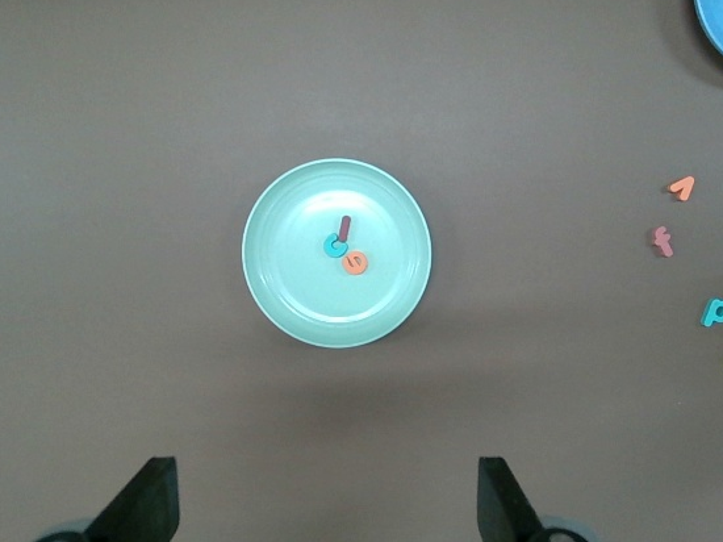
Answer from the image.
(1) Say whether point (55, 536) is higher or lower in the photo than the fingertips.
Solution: lower
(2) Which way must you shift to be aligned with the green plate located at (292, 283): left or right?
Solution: left
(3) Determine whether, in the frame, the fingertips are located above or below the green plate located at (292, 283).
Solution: below
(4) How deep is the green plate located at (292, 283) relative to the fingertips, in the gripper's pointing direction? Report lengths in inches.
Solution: 15.3 inches
